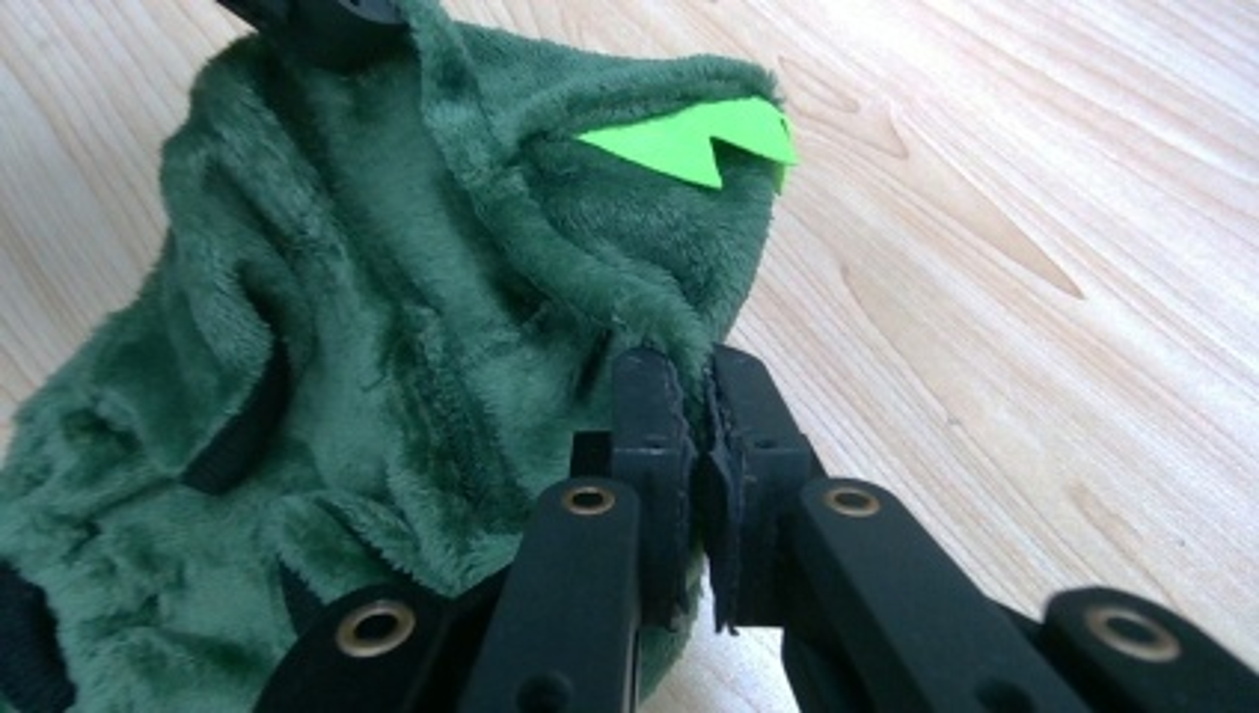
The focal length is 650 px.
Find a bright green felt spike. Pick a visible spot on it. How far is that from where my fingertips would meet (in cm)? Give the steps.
Where the fingertips would meet: pixel (678, 405), depth: about 11.2 cm
Bright green felt spike: pixel (693, 141), depth: about 9.3 cm
Ahead = object depth - fingertip depth = 9.3 - 11.2 = -1.9 cm
Right of the fingertips: about 0.1 cm
Down from the fingertips: about -4.0 cm
Distance = sqrt(ahead^2 + right^2 + down^2) = sqrt((-1.9)^2 + 0.1^2 + (-4.0)^2) = 4.4 cm
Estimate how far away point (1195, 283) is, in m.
0.202
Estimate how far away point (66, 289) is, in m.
0.206
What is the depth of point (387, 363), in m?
0.113
